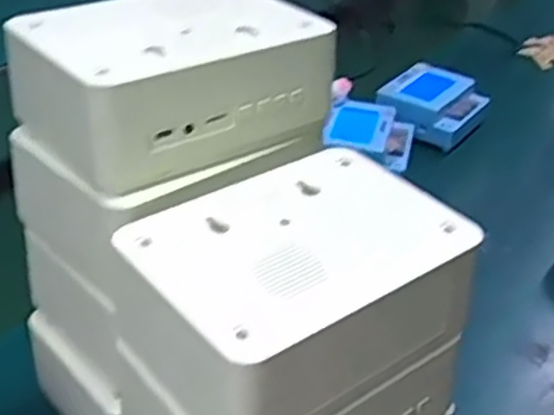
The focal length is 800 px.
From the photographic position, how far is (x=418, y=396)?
0.379m

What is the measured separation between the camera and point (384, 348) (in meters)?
0.349

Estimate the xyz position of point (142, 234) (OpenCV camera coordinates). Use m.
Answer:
(-0.058, 0.012, 0.347)

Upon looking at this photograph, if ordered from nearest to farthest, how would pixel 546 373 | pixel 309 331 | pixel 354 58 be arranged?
pixel 309 331, pixel 546 373, pixel 354 58

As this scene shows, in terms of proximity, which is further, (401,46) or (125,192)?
(401,46)

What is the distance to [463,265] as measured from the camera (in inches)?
14.11

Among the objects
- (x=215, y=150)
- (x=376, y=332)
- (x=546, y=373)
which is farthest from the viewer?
(x=546, y=373)

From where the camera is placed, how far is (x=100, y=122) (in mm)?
344

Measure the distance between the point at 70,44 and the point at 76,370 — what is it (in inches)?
6.79

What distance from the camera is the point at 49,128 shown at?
0.387 m

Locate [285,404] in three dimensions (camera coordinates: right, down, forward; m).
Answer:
(0.004, 0.079, 0.322)

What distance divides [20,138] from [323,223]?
0.164m

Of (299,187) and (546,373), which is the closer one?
(299,187)

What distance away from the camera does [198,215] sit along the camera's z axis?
0.364 m

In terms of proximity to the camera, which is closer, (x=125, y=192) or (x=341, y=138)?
(x=125, y=192)

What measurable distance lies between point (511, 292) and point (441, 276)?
335 millimetres

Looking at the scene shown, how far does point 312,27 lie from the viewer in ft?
1.332

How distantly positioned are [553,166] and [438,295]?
625mm

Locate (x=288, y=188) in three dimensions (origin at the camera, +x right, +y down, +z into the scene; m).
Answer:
(0.005, -0.009, 0.382)

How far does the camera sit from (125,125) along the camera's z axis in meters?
0.346

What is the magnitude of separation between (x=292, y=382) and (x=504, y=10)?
3.815 feet

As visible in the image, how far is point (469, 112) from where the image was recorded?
0.868 meters

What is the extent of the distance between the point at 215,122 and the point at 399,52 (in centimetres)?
79.7
